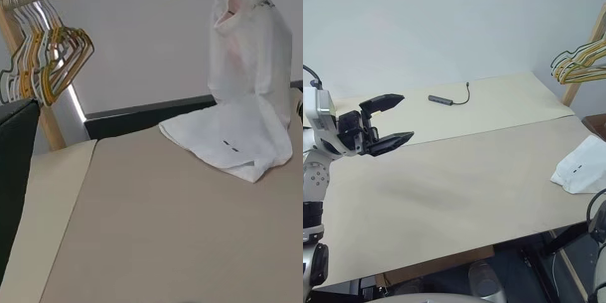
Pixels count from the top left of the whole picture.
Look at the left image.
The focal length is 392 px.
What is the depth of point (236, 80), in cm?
63.2
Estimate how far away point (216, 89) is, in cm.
65.7
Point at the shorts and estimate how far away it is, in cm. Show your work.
Location: (248, 51)
Endpoints: (214, 167), (279, 11)
Size in the image = √((279 - 214)² + (167 - 11)²) = 169 px
Physical size ≈ 24.6 cm
Distance = focal length × physical size / size in the image = 392 × 24.6 / 169 = 57.1 cm
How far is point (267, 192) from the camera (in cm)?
47.0
